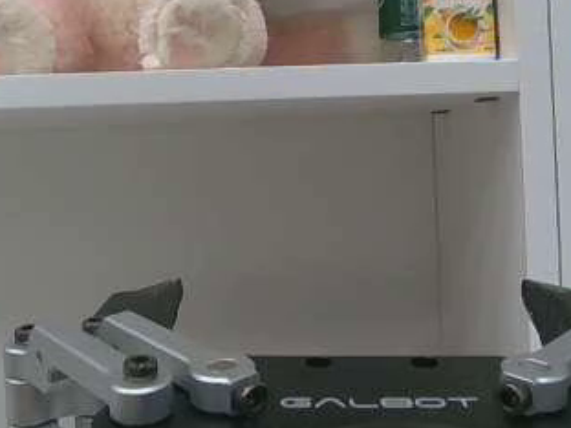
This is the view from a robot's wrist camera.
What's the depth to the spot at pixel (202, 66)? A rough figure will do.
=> around 16 in
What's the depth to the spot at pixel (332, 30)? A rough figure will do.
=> around 22 in
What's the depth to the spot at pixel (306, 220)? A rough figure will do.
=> around 25 in
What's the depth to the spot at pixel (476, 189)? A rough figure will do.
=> around 20 in
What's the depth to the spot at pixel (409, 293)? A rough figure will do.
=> around 25 in
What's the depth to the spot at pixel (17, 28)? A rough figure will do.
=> around 16 in
